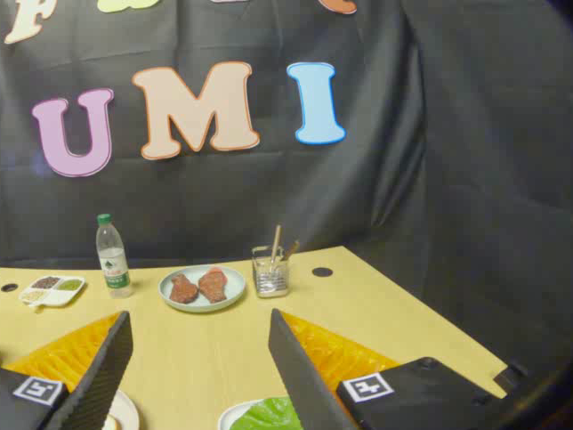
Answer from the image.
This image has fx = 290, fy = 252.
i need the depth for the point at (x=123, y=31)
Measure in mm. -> 664
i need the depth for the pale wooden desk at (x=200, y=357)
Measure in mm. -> 443
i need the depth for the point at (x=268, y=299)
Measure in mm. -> 659
